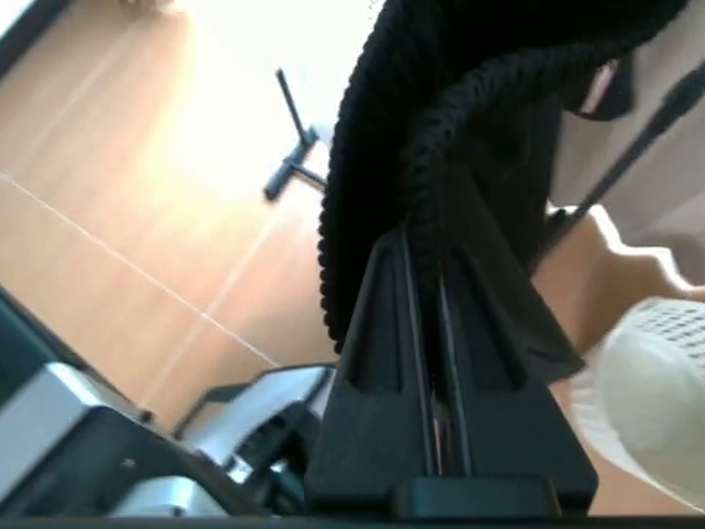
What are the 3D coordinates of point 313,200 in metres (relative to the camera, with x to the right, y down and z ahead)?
(-0.117, -0.193, 1.441)

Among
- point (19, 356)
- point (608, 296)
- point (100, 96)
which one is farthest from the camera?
point (100, 96)

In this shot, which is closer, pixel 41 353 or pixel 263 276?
pixel 41 353

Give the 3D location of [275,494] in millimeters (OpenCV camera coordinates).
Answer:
(-166, 495, 1037)

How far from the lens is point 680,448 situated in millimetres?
1122

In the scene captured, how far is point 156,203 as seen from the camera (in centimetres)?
150.0

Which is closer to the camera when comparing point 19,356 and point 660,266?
point 19,356

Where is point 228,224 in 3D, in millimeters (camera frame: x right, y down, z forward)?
(-373, -123, 1458)

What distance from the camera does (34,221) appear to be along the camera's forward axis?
1.519m

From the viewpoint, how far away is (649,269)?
4.271 feet

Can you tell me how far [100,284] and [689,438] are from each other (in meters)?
1.652

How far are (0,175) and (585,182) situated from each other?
5.783 feet

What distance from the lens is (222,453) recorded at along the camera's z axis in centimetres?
100.4

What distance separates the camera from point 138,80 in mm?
1611

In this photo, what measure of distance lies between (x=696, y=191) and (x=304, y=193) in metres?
1.004

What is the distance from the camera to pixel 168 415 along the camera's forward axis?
4.385 feet

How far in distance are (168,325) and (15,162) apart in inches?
30.04

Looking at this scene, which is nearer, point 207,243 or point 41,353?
point 41,353

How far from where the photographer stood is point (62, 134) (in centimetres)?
158.5

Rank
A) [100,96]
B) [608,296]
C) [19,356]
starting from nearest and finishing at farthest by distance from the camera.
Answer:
[19,356], [608,296], [100,96]

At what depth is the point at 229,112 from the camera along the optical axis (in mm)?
1554

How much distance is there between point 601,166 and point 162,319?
4.096 ft

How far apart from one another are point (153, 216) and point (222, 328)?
418 mm
